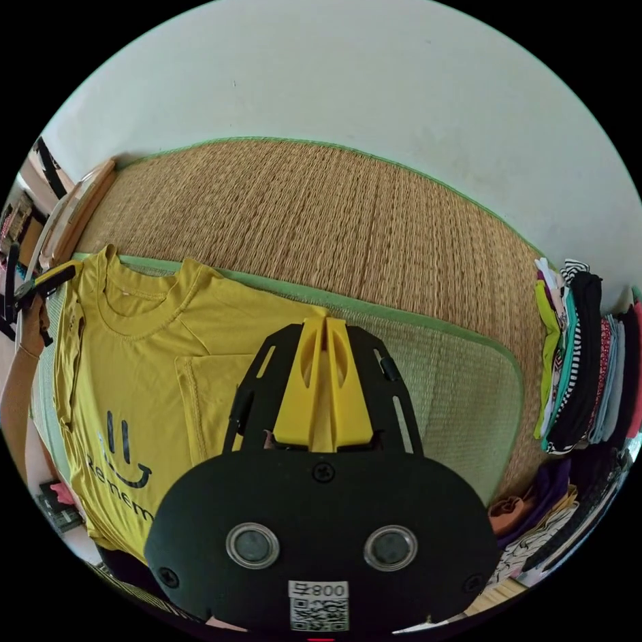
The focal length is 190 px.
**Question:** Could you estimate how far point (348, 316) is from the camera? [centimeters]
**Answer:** About 21cm from the camera.

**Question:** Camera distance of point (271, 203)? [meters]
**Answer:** Approximately 0.23m.

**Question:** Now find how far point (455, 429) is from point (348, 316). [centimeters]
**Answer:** roughly 21cm

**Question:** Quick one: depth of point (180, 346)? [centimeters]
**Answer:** It's roughly 19cm from the lens.

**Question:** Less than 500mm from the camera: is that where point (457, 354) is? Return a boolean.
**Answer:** True

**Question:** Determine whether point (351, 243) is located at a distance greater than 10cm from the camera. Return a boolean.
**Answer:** True

